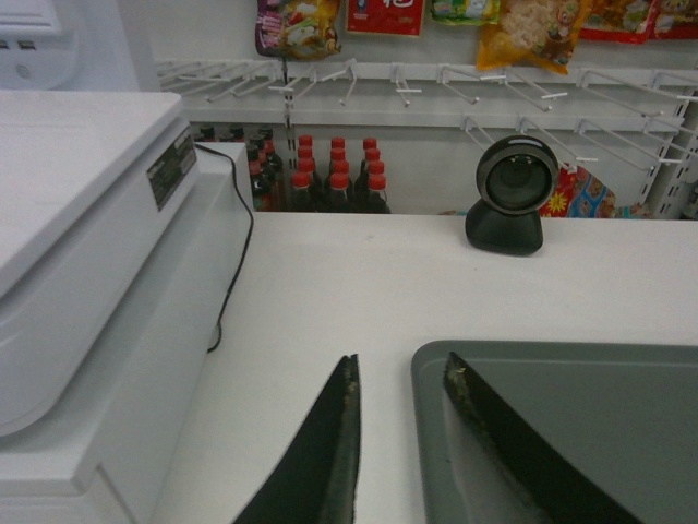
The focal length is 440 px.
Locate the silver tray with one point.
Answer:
(567,427)

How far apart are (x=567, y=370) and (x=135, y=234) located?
35.7cm

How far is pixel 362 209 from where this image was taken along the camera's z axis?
2.610 feet

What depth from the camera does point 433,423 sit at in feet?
1.106

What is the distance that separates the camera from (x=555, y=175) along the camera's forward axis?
1.640 ft

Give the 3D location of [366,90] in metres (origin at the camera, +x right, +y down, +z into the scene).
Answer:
(0.013, -0.384, 0.934)

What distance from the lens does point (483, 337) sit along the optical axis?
42.3 centimetres

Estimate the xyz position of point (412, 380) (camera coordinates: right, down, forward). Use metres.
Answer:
(0.042, 0.088, 0.358)

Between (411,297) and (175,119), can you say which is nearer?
(175,119)

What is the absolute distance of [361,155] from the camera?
964mm

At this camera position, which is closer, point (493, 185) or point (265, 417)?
point (265, 417)

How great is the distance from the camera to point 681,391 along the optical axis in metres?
0.370

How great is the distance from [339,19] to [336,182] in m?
0.339

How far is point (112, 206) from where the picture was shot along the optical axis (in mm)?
254

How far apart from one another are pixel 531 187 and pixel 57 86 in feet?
1.660

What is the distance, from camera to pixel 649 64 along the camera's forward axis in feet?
3.017

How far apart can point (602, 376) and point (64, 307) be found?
396 mm

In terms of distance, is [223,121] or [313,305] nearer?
[313,305]
